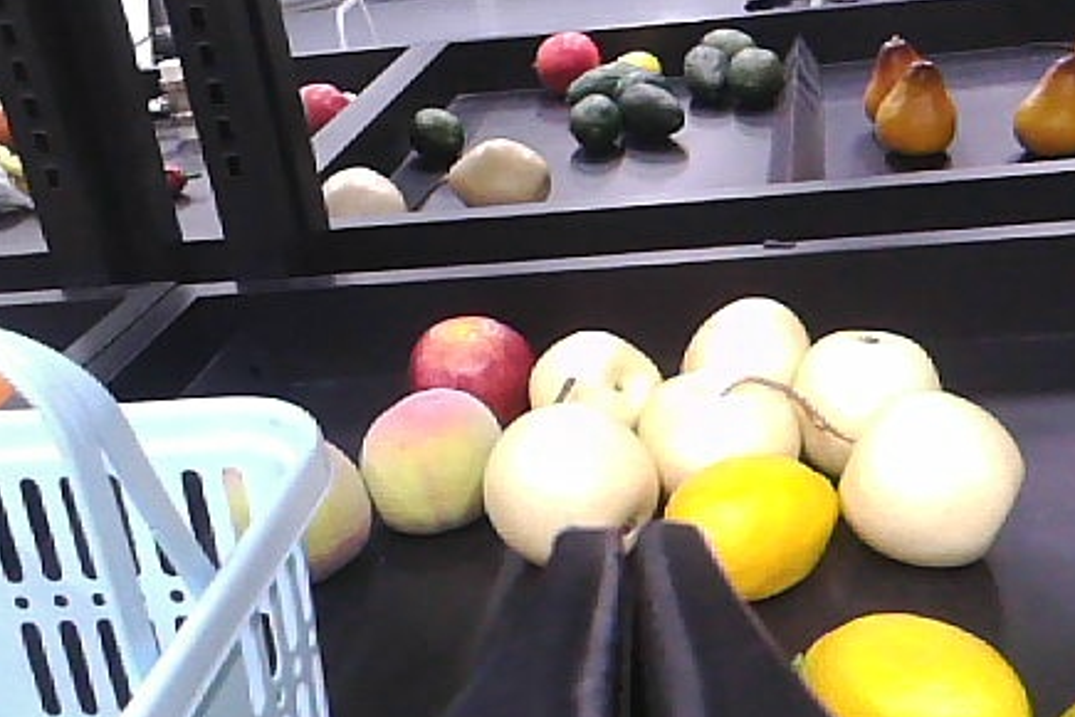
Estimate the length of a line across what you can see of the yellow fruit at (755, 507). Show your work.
Real size ≈ 6.5 cm
Endpoints: (715, 463), (812, 568)
Size in pixels = √((812 - 715)² + (568 - 463)²) = 143 px
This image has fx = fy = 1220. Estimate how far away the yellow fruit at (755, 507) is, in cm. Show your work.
Distance = focal length · real size / size in pixels = 1220 · 6.5 / 143 = 55.5 cm
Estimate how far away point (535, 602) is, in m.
0.10
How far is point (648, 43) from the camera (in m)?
1.54
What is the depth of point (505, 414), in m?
0.71
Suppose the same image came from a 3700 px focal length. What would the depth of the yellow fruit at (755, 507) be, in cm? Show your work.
Distance = focal length · real size / size in pixels = 3700 · 6.5 / 143 = 168.2 cm
